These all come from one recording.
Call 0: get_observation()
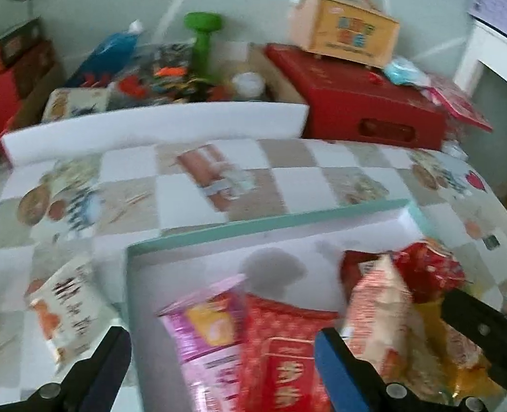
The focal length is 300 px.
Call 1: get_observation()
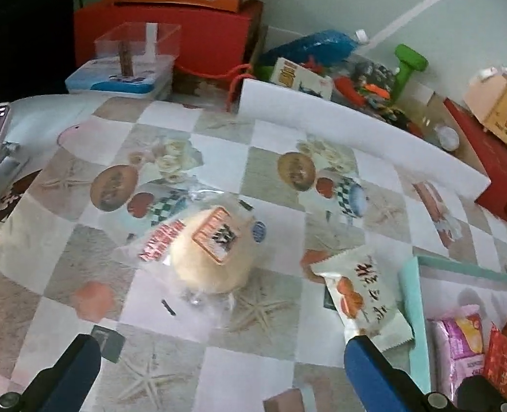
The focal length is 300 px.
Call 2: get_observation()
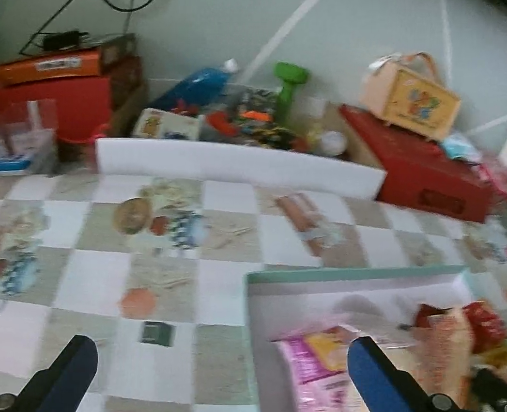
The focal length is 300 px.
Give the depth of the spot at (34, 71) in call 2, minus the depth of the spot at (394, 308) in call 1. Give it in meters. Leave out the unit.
0.162
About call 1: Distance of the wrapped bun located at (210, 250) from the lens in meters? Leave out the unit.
0.171
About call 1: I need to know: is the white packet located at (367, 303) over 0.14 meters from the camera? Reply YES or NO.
YES
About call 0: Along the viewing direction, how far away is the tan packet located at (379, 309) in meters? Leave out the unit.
0.145
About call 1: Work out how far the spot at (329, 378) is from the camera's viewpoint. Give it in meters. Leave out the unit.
0.176
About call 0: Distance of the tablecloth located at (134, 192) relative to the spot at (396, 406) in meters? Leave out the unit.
0.270
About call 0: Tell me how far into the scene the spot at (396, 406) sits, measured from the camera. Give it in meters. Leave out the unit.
0.060
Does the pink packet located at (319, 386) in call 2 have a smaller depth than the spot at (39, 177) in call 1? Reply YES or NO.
YES
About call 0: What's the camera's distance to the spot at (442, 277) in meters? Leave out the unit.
0.194
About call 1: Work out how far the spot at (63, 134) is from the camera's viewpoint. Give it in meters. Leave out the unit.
0.273
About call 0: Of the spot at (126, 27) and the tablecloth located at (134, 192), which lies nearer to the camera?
tablecloth located at (134, 192)
